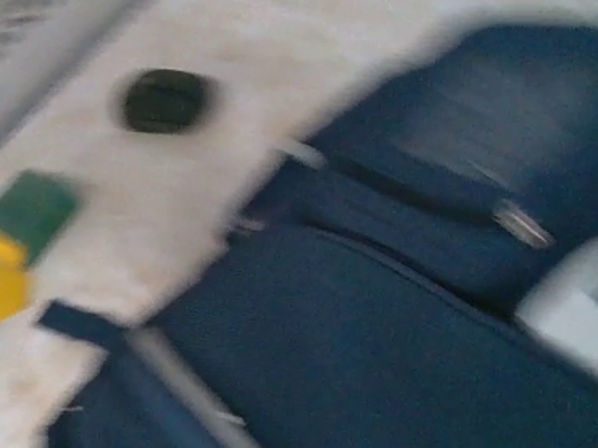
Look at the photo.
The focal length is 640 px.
Which is the more faraway one, the point at (271, 421) or the point at (181, 129)?
point at (181, 129)

how far away is the point at (500, 257) from the camera in this shot
In cm, please. No need to be exact. Just the number.
29

How far is the point at (500, 257) to the point at (181, 129) (cm)? No need to be exact. Just the number.
31

Measure how far the point at (271, 421) and the point at (352, 229) are from each other. In cm, please. No need to be exact. Just the number.
12

How distant is the point at (444, 308) from the point at (13, 440) (cm)? No need to be exact. Just the number.
30

From the camera's point of view, which is nearer: the point at (352, 229) or the point at (13, 440)?
point at (352, 229)

How far is the point at (268, 208) from where the picture was taken (cm)? No need to be exact. Just the number.
37

